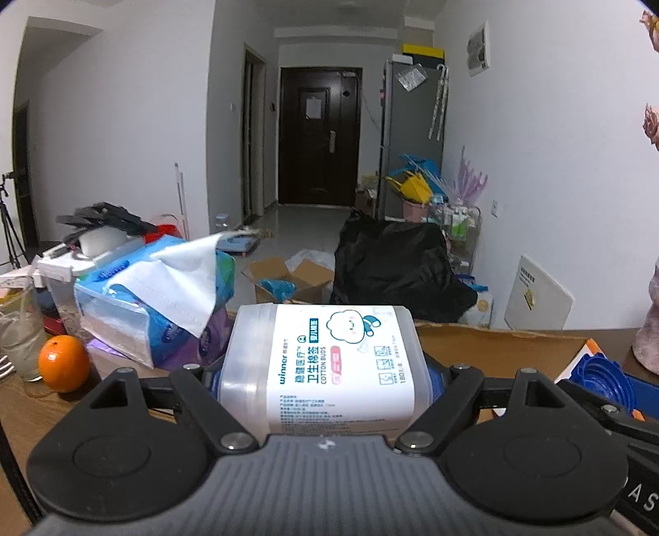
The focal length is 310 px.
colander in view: nope
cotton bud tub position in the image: <325, 363>
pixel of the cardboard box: <494, 342>
